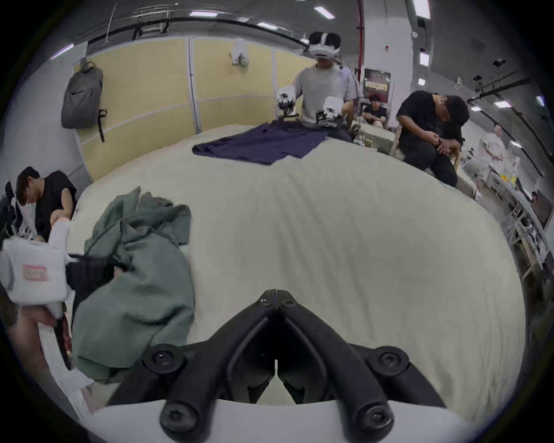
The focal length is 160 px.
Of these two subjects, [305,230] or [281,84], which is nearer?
[305,230]

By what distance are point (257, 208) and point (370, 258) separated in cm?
21.1

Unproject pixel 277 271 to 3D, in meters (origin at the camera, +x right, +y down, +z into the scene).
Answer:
(0.000, 0.063, 0.202)

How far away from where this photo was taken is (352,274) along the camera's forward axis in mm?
195

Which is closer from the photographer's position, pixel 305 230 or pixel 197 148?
pixel 305 230

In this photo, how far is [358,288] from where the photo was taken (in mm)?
178

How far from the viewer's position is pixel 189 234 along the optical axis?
25.1cm

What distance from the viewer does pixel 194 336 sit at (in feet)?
0.440

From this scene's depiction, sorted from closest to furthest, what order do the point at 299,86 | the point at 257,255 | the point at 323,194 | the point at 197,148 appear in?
the point at 257,255, the point at 323,194, the point at 197,148, the point at 299,86

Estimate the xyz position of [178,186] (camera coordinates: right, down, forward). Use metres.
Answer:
(-0.265, -0.096, 0.384)

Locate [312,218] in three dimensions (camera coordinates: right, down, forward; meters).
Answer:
(0.062, -0.006, 0.279)

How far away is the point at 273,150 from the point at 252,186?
0.893ft

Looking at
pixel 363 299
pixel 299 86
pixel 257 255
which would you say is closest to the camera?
pixel 363 299

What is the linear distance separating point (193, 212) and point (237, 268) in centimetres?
16.5

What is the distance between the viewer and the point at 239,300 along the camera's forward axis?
172 millimetres

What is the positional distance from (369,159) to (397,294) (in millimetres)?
562

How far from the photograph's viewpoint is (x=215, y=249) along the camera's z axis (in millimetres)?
227

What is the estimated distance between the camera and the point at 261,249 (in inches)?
9.01

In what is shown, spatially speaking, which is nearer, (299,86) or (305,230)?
(305,230)

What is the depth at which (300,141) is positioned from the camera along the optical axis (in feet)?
2.195

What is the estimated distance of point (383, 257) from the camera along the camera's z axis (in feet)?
0.697

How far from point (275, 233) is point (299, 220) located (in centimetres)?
5.1

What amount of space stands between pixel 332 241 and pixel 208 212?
22.6cm
